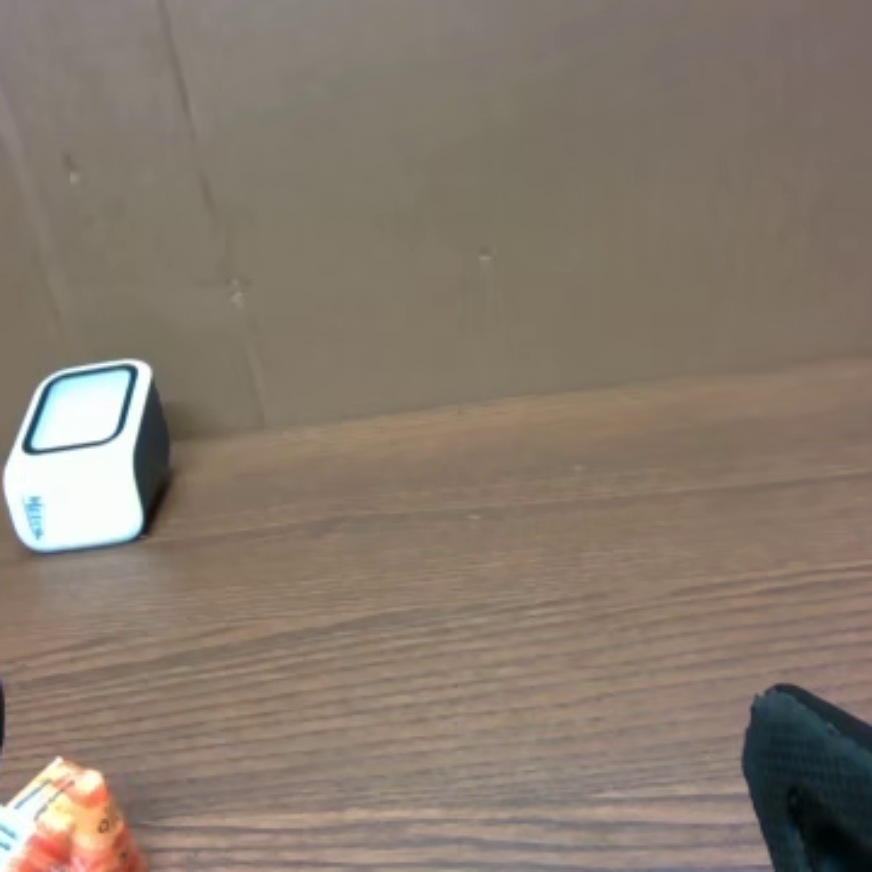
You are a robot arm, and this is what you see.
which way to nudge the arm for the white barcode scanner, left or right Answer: left
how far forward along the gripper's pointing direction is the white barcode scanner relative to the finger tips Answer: 37.5 centimetres
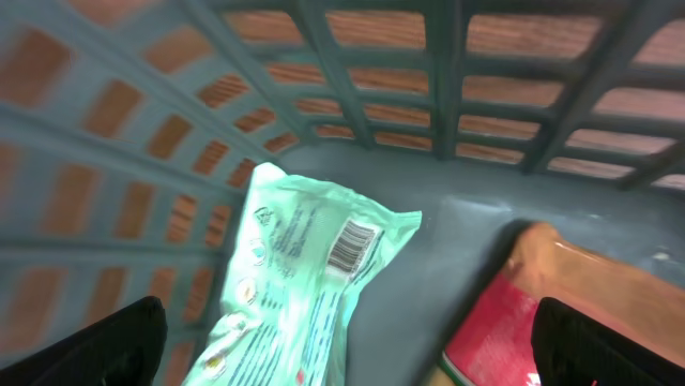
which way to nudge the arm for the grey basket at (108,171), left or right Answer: left
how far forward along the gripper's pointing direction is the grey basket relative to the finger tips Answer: 3.8 centimetres
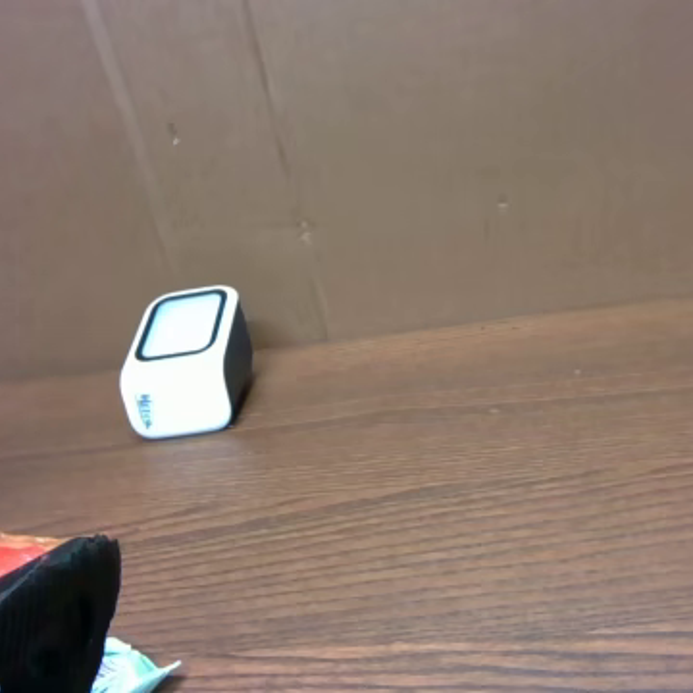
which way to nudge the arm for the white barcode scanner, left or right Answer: left
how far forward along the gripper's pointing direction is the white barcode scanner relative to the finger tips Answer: 37.6 centimetres
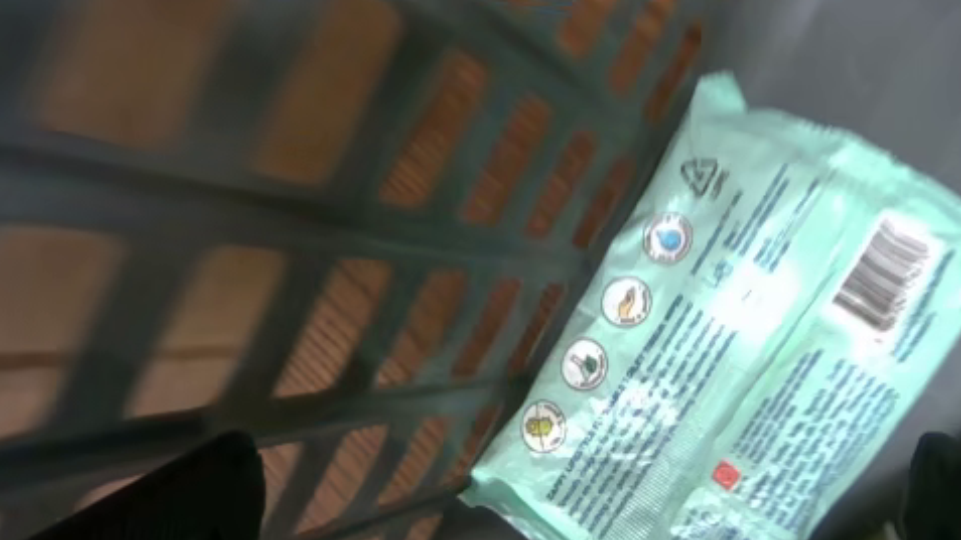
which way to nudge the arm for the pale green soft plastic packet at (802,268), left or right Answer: right
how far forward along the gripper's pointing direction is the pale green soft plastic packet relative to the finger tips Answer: 6.2 centimetres
